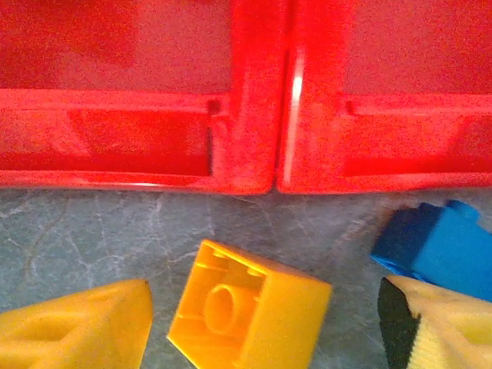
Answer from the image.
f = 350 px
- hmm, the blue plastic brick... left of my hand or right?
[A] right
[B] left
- [A]
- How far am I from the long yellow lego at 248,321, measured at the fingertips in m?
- 0.007 m.
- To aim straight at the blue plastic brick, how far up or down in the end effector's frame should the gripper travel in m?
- Up by 0.015 m.
